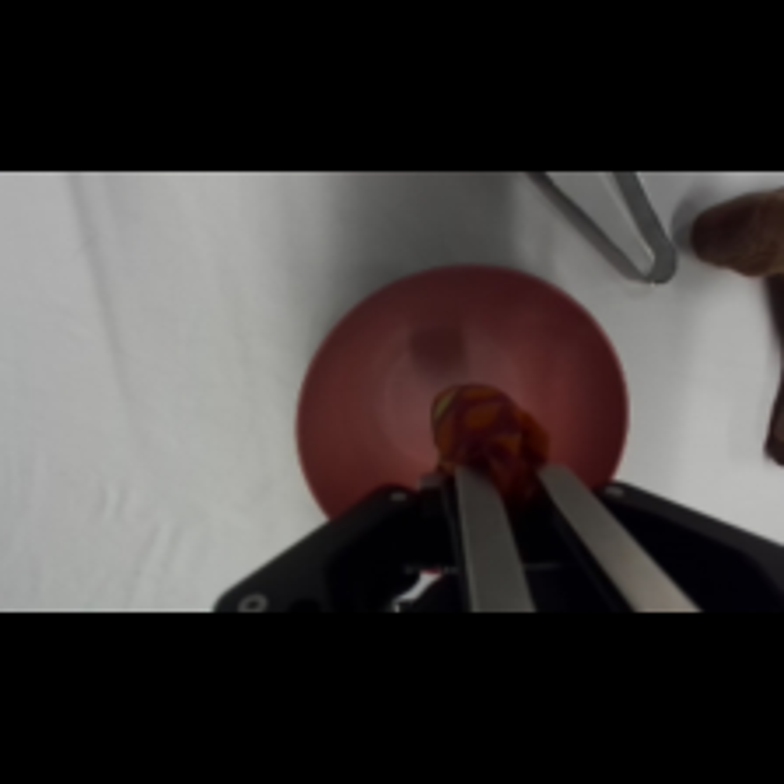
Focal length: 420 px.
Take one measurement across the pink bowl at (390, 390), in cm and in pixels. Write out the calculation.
True span ≈ 16.5 cm
Opposite edges: (300, 402), (616, 364)
Span in the image = √((616 − 300)² + (402 − 364)²) = 318 px
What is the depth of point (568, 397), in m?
0.25
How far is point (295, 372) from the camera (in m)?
0.27
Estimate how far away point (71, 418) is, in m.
0.28
